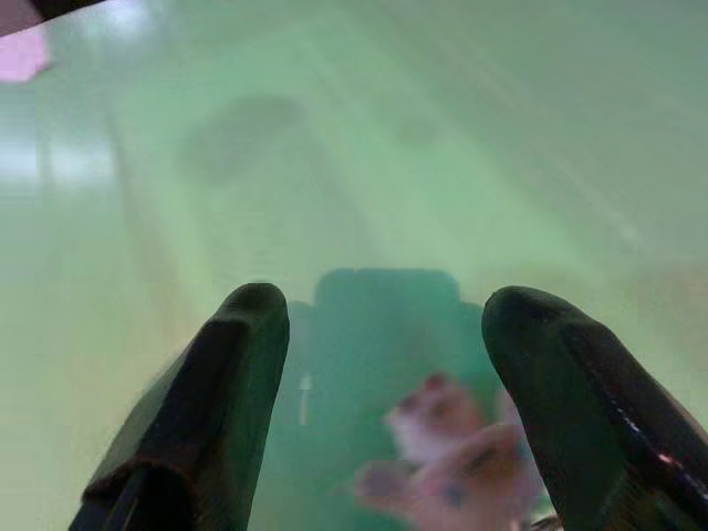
farther from viewpoint the surface at (423, 464) vs the surface at (533, 423): The surface at (423, 464)
depth of the surface at (472, 49): 21 centimetres
depth to the surface at (595, 363): 7 centimetres
